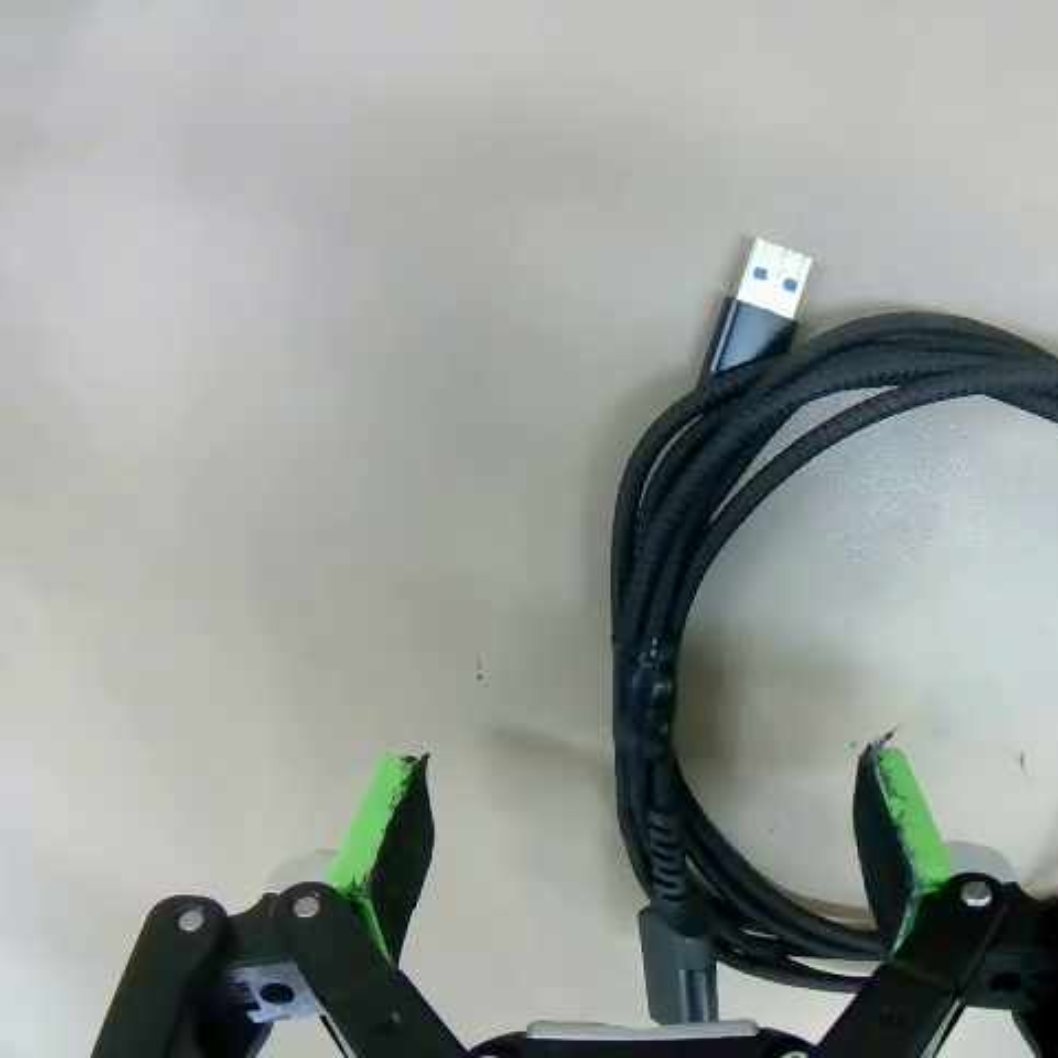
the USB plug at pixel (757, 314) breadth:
13 millimeters
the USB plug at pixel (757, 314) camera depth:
143 millimeters
